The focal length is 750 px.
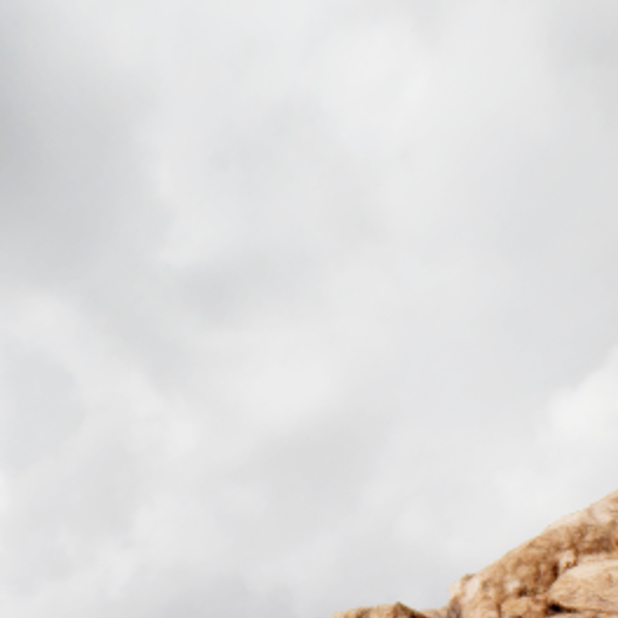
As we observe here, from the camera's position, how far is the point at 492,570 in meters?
62.3

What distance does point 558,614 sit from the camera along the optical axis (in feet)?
173

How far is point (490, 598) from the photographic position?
60692mm

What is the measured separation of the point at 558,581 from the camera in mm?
57774

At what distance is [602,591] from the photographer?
54.0 metres

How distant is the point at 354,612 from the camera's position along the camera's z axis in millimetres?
61395

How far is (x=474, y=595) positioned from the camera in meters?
61.7
